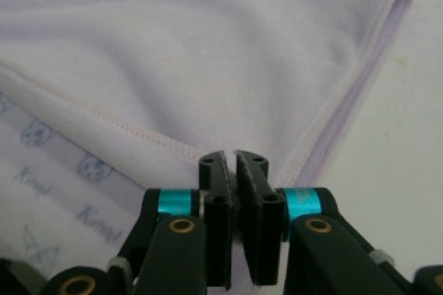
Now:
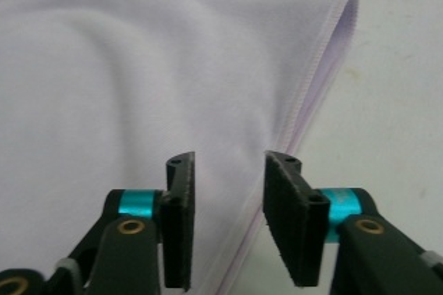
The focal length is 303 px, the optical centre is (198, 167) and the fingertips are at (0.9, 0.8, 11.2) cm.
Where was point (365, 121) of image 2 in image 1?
[413, 105]
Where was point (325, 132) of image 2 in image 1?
[374, 113]
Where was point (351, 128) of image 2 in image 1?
[399, 110]
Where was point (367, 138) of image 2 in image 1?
[414, 120]
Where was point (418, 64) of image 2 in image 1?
out of view
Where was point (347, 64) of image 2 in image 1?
[395, 53]
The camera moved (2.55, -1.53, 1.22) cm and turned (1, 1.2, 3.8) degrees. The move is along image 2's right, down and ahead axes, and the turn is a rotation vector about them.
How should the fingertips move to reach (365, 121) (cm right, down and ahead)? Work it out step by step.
In image 1: (413, 105)
Lens distortion: small
With the camera's turn undone = (413, 105) rotated by (-1, -1.2, -3.8) degrees = (399, 98)
Parallax in x = 399 − 365 = 34 px
Pixels from centre = 399 − 198 = 201 px
Depth = (focal length × move right − pixels from centre × move ahead) ÷ parallax = (303 × 2.55 − 201 × 1.22) ÷ 34 = (772.65 − 245.22) ÷ 34 = 527.43 ÷ 34 = 15.5 cm
Right of the camera = (x − centre x) × depth ÷ focal length = (365 − 198) × 15.5 ÷ 303 = 8.5 cm
Down from the camera = (y − centre y) × depth ÷ focal length = (121 − 167) × 15.5 ÷ 303 = -2.4 cm
From the fingertips = (right, down, depth) − fingertips = (8.5, -2.4, 15.5) − (0.9, 0.8, 11.2) = (7.6, -3.2, 4.3) cm
Between the fingers? no
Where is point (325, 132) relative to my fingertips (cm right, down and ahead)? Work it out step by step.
In image 1: (374, 113)
Lens distortion: small
With the camera's turn undone = (374, 113) rotated by (-1, -1.2, -3.8) degrees = (361, 108)
Parallax in x = 361 − 325 = 36 px
Pixels from centre = 361 − 198 = 163 px
Depth = (focal length × move right − pixels from centre × move ahead) ÷ parallax = (303 × 2.55 − 163 × 1.22) ÷ 36 = (772.65 − 198.86) ÷ 36 = 573.79 ÷ 36 = 15.9 cm
Right of the camera = (x − centre x) × depth ÷ focal length = (325 − 198) × 15.9 ÷ 303 = 6.7 cm
Down from the camera = (y − centre y) × depth ÷ focal length = (132 − 167) × 15.9 ÷ 303 = -1.8 cm
From the fingertips = (right, down, depth) − fingertips = (6.7, -1.8, 15.9) − (0.9, 0.8, 11.2) = (5.8, -2.6, 4.7) cm
Between the fingers? no
